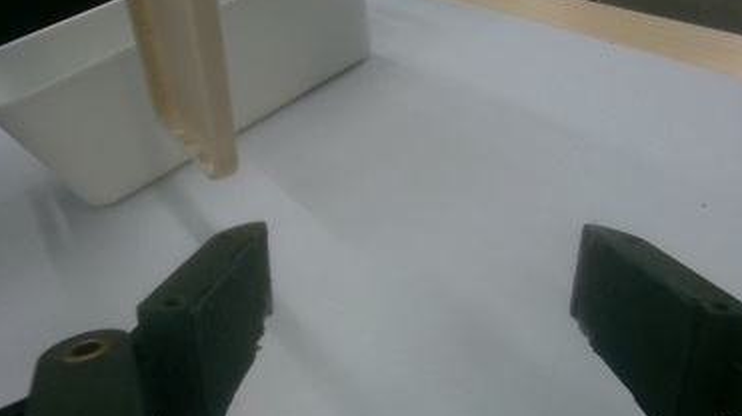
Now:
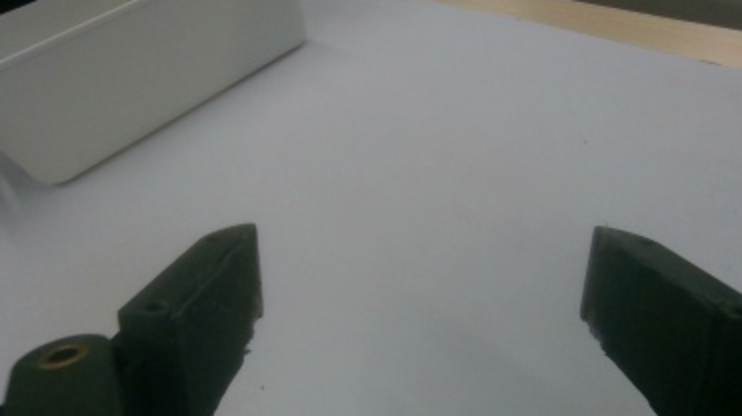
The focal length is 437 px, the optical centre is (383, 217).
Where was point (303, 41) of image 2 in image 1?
[366, 55]
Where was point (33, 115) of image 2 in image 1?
[84, 136]
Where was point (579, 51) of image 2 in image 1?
[687, 84]
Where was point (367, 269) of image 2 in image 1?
[445, 346]
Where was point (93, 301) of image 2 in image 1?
hidden
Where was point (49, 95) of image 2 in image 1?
[101, 115]
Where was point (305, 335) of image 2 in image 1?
out of view
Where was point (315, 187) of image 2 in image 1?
[382, 234]
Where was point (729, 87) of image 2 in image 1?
out of view
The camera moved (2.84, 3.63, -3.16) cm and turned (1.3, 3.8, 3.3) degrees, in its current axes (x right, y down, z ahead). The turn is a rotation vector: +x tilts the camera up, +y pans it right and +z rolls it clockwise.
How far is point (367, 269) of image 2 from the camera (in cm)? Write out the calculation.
Same point in image 1: (445, 346)
Lens distortion: small
With the camera's turn undone = (445, 346) rotated by (-1.3, -3.8, -3.3) degrees = (424, 353)
Shift in y = 353 - 269 = 84 px
Pixels from centre = 353 - 217 = 136 px
Depth = (focal length * move down - pixels from centre * move ahead) / shift = (437 * 3.63 - 136 * (-3.16)) / 84 = (1586.31 - (-429.76)) / 84 = 2016.07 / 84 = 24.0 cm
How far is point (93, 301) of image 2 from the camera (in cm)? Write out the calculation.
Same point in image 1: hidden, so can't triangulate
Depth by eye ~ 25.4 cm
